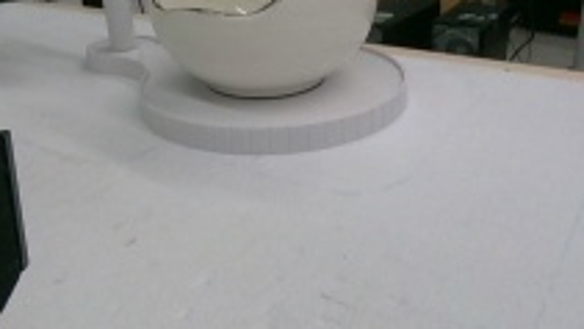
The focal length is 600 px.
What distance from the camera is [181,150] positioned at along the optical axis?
32.0 centimetres

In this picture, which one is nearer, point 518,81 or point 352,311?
point 352,311

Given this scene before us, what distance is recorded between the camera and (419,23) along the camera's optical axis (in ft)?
5.779

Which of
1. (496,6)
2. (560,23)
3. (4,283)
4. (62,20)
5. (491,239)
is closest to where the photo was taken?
(4,283)

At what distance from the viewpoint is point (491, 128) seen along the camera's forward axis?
33.2 cm

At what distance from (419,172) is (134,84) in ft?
0.734

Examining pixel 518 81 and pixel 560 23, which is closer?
pixel 518 81

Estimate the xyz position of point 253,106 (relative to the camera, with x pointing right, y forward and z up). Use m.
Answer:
(-0.022, 0.336, 0.033)

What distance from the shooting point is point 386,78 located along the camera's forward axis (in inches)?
14.38

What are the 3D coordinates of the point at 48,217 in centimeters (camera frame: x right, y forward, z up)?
(-11.0, 26.4, -2.4)

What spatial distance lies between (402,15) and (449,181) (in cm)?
151.9

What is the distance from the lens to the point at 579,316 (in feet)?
0.664

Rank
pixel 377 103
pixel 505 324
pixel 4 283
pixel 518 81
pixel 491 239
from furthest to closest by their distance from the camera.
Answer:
pixel 518 81 > pixel 377 103 > pixel 491 239 > pixel 505 324 > pixel 4 283

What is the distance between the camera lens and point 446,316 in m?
0.203

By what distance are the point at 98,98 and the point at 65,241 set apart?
0.564 ft

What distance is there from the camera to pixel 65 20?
60.9cm

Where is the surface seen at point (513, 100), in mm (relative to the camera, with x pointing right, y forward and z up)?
(130, 365, 38)

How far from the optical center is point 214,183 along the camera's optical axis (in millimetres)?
288

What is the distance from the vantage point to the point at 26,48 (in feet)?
1.704

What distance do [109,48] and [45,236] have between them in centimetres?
24.3

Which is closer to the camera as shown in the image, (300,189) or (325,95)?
(300,189)

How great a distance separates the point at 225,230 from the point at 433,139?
0.430ft

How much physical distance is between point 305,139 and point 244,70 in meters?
0.050
